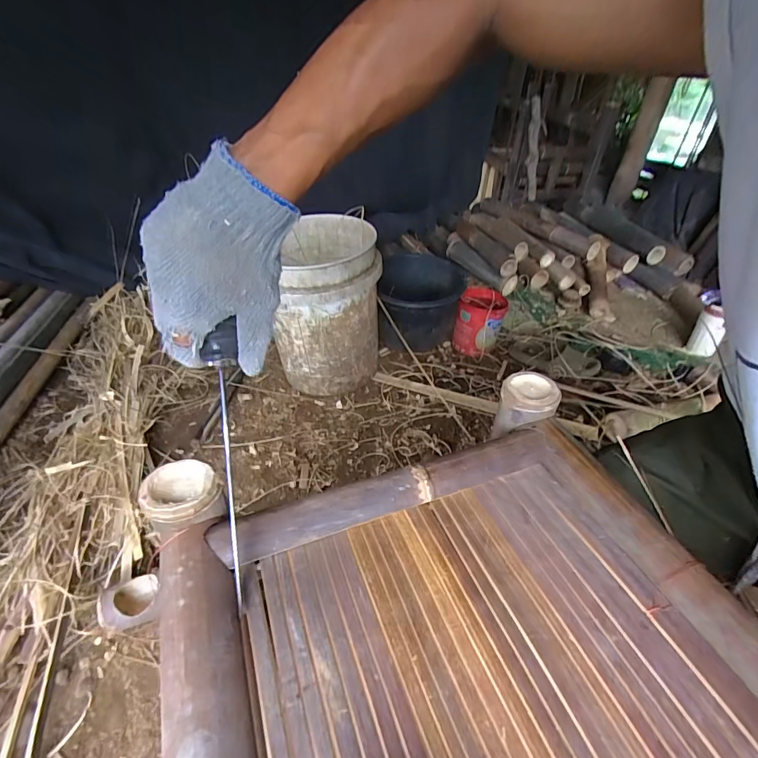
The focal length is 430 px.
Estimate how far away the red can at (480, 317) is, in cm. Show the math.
Edges: (490, 288), (464, 355)
Real size ~ 21.3 cm
Apparent size = sqrt((490 - 464)**2 + (355 - 288)**2) = 72 px
Distance from the camera = focal length * real size / apparent size = 430 * 21.3 / 72 = 127.2 cm
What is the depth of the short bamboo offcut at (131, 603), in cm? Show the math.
Edges: (97, 603), (157, 603)
Real size ~ 9.2 cm
Apparent size = 157 - 97 = 60 px
Distance from the camera = focal length * real size / apparent size = 430 * 9.2 / 60 = 65.9 cm
